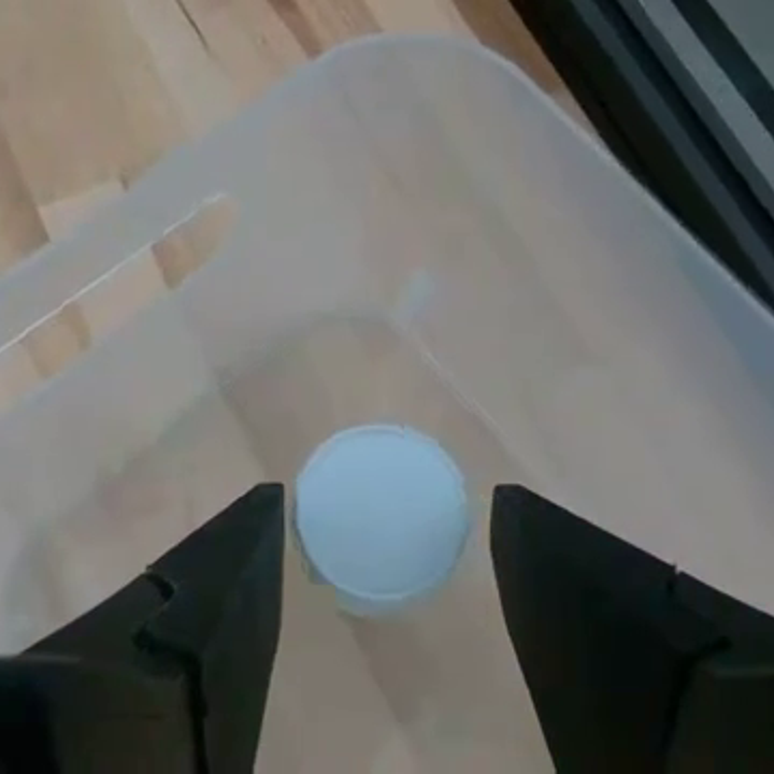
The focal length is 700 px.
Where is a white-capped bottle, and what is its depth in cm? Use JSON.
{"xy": [381, 510], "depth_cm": 10.5}
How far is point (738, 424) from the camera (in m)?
0.187
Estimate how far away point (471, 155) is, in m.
0.202
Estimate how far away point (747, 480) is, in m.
0.183
